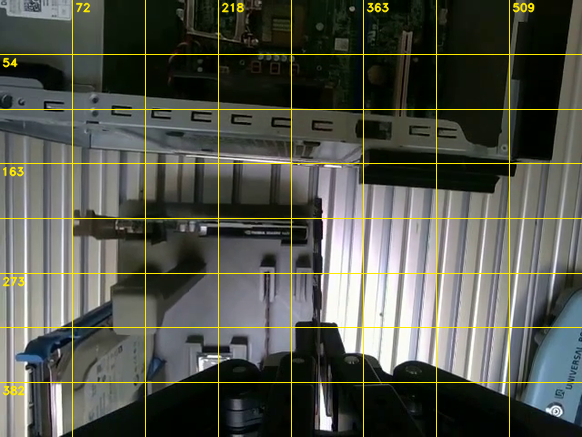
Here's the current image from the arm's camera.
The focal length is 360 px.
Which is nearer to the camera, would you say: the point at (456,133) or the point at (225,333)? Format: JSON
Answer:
{"estimate": "point at (456,133)"}
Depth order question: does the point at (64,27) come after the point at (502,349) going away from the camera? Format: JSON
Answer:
{"estimate": false}
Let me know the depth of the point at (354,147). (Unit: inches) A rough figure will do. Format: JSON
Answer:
{"estimate_in": 9}
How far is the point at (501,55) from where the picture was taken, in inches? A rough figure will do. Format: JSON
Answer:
{"estimate_in": 8}
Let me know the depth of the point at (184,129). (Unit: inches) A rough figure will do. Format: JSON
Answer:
{"estimate_in": 8}
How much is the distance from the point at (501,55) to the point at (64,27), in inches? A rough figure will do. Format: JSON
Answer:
{"estimate_in": 10}
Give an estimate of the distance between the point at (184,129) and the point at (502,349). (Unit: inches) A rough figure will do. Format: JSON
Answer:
{"estimate_in": 15}
